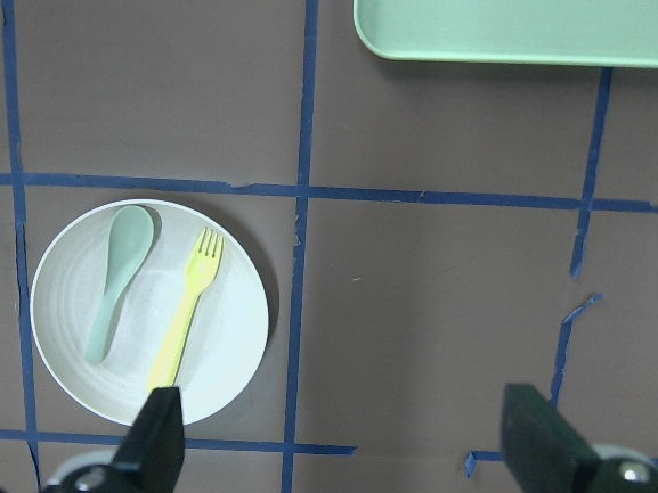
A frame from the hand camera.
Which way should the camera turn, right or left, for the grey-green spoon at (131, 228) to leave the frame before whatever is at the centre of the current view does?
Right.
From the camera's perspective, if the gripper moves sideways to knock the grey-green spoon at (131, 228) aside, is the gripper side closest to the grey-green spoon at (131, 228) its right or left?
Left.
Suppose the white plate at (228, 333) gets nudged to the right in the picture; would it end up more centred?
Yes.
